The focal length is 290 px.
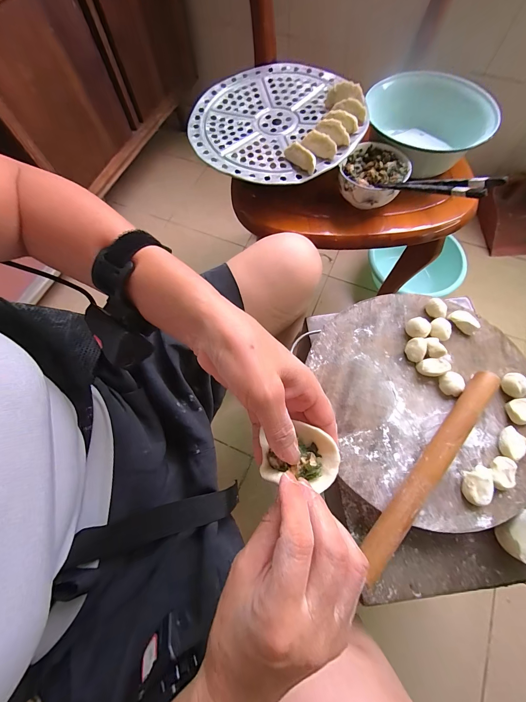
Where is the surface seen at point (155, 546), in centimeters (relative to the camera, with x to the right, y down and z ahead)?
(-11.7, 21.1, 31.0)

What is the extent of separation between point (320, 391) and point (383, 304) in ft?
0.781

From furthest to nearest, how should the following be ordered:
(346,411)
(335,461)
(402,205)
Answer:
1. (402,205)
2. (346,411)
3. (335,461)

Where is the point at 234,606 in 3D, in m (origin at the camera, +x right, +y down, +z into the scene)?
(-0.017, 0.153, 0.172)

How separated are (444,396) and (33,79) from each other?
1031 mm

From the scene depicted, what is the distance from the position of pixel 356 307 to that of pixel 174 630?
1.247 feet

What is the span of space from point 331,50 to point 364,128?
3.241 ft

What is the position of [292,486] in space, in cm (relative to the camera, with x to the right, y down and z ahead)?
(1.9, 8.7, 18.4)

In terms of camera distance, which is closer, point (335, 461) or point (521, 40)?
point (335, 461)

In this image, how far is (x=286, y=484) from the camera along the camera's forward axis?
0.185 metres

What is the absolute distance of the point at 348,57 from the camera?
3.614ft

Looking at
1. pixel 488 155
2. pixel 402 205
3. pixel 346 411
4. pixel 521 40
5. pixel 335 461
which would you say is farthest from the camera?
pixel 488 155

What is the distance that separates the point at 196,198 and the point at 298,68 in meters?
0.672

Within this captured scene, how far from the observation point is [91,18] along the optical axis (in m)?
0.703

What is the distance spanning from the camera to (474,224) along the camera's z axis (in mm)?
979

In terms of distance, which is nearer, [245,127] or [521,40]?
[245,127]

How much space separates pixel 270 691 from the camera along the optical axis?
0.512 ft

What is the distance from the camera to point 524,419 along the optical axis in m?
0.326

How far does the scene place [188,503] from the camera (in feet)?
1.117

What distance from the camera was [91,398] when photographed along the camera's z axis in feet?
1.042

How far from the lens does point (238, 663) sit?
0.155 meters

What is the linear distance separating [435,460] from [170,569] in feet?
0.997

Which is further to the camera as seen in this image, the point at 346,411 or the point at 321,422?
the point at 346,411
